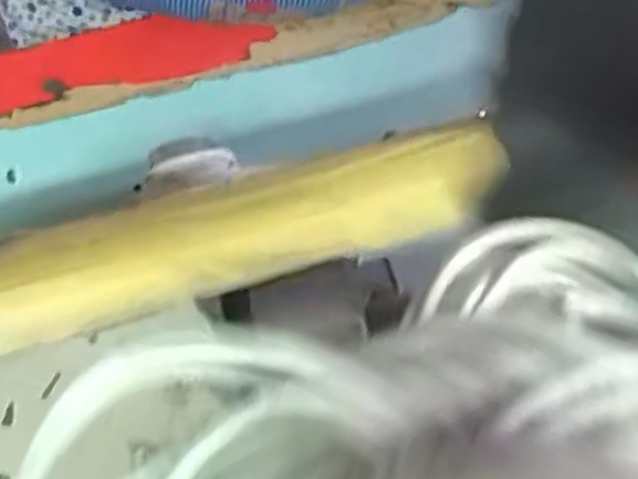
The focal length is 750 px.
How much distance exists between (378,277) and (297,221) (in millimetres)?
37

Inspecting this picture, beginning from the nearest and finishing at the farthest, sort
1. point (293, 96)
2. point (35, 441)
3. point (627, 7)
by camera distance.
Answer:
point (627, 7)
point (35, 441)
point (293, 96)

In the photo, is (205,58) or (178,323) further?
(205,58)

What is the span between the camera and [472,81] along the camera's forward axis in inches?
16.62

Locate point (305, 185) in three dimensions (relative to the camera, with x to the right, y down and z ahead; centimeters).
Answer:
(-0.5, -2.1, 28.9)

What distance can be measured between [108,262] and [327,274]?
0.082 meters

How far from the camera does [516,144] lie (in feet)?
0.879

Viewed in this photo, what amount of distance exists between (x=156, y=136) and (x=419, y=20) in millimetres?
170

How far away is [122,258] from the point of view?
0.283 meters

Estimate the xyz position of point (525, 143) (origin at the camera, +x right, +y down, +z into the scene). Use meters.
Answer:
(0.074, -0.034, 0.266)

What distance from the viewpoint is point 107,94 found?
0.443 meters

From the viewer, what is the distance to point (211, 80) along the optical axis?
0.439 metres

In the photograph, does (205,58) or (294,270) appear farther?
(205,58)

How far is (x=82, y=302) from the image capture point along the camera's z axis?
280mm

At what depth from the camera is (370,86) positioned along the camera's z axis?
43.4 centimetres

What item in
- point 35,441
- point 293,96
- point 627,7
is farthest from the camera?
point 293,96

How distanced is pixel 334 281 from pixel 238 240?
0.129 feet

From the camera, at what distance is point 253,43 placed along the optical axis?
0.444 m

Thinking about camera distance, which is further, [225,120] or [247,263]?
[225,120]

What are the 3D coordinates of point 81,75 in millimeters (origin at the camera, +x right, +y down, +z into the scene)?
(-142, -98, 447)

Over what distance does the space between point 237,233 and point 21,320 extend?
3.32 inches

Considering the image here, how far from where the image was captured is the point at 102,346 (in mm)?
277

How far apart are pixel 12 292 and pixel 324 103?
8.57 inches
